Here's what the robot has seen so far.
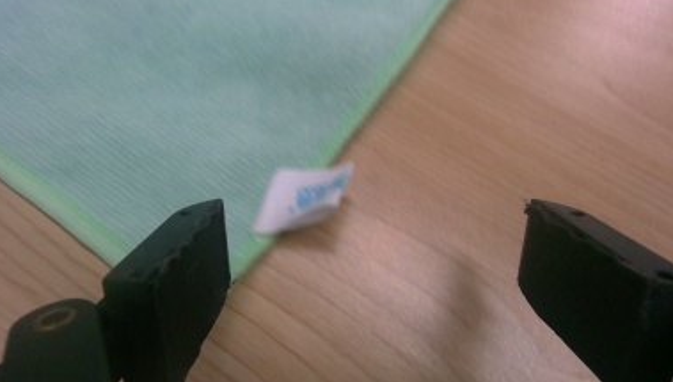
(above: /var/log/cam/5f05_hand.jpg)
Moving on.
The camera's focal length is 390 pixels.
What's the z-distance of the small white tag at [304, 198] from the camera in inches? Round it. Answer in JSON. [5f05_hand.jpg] {"estimate_in": 5}
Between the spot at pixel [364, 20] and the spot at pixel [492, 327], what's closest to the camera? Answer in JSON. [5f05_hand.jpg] {"estimate": "spot at pixel [492, 327]"}
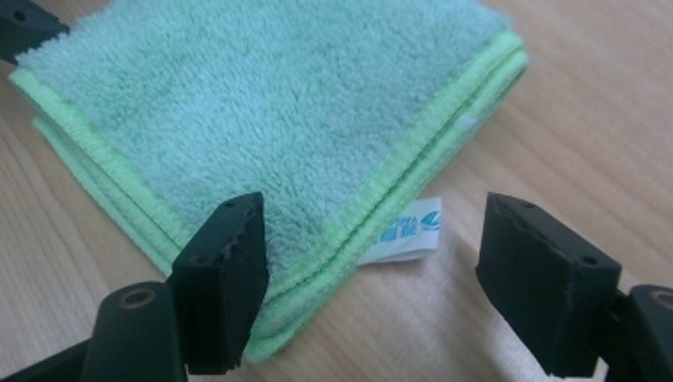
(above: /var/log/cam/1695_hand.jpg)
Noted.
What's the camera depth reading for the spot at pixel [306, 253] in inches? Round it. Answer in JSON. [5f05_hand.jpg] {"estimate_in": 5}
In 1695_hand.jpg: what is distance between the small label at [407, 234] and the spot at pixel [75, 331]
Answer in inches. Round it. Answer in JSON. {"estimate_in": 4}
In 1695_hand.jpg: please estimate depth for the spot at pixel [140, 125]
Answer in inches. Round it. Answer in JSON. {"estimate_in": 5}
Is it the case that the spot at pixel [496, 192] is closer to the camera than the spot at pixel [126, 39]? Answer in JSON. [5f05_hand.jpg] {"estimate": true}
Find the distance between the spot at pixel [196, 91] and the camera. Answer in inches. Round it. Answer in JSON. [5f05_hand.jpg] {"estimate_in": 6}
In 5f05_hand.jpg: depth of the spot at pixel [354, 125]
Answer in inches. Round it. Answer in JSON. {"estimate_in": 6}
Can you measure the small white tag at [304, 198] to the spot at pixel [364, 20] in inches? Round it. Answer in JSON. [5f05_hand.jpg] {"estimate_in": 3}
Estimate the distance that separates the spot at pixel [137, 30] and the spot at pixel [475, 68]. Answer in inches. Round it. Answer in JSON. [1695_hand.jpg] {"estimate_in": 4}
